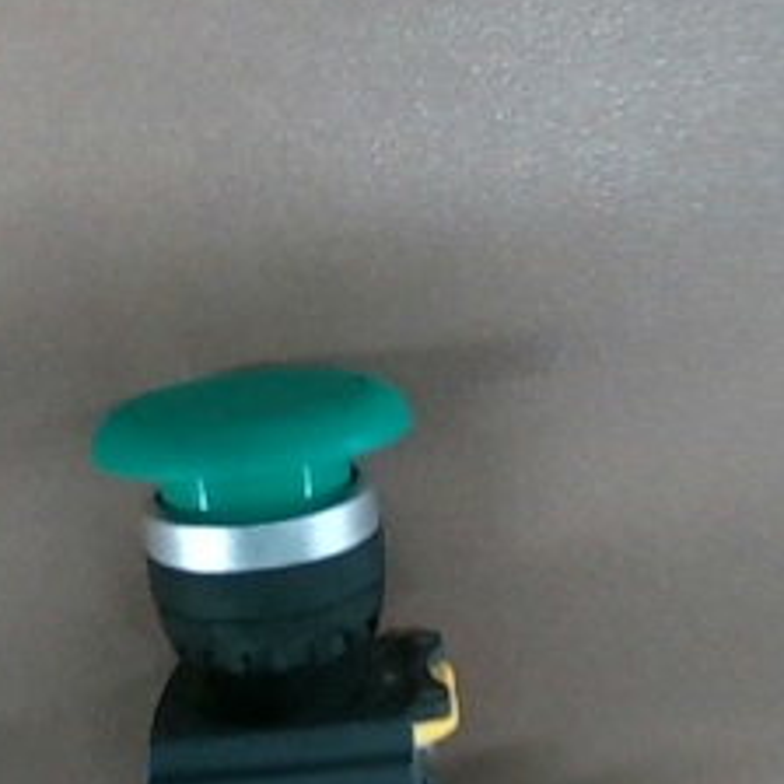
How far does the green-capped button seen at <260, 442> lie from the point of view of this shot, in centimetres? ~16.6cm
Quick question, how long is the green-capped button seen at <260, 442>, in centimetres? ~3.7cm
